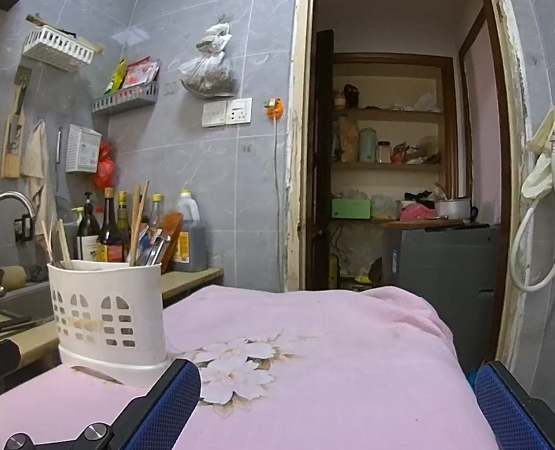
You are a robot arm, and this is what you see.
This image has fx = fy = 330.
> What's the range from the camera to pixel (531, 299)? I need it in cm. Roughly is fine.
79 centimetres.
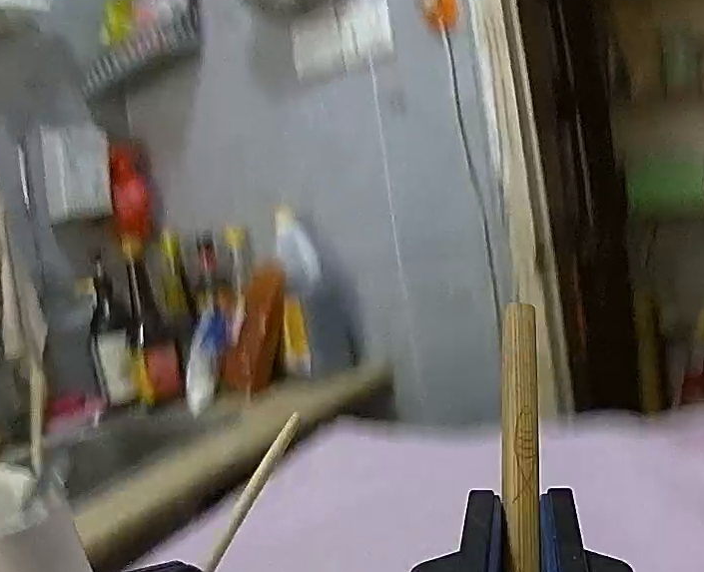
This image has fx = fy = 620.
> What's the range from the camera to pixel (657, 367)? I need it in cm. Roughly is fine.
175 centimetres.
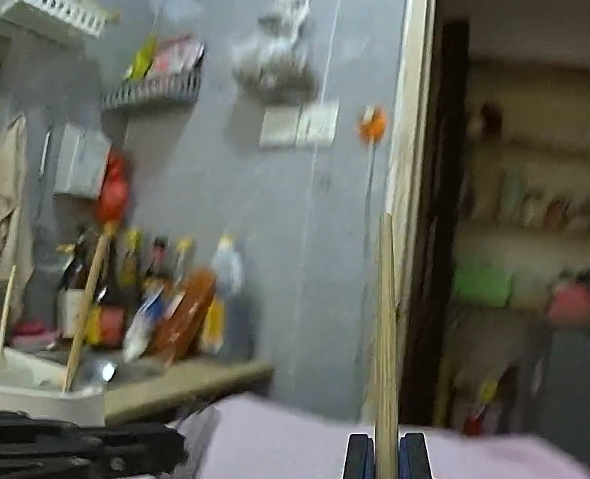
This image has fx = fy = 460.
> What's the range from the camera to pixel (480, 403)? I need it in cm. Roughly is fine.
170 centimetres.
